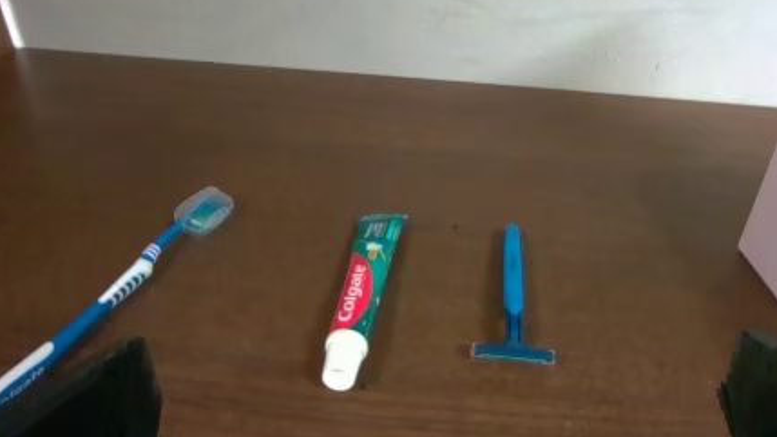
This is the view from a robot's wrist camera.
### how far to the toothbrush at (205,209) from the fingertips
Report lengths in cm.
approx. 33.6 centimeters

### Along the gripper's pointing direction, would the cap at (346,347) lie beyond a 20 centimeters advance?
no

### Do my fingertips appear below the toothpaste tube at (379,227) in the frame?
yes

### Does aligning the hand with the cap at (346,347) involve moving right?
no

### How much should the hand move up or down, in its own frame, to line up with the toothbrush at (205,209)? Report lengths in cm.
13.1 centimeters down

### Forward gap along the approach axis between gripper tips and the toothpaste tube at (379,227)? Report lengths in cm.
approx. 25.1 centimeters

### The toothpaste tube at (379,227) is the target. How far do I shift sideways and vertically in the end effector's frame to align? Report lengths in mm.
44 millimeters left, 136 millimeters down

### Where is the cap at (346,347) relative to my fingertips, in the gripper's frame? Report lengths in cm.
4.9 centimeters left, 13.6 centimeters down, 14.5 centimeters forward

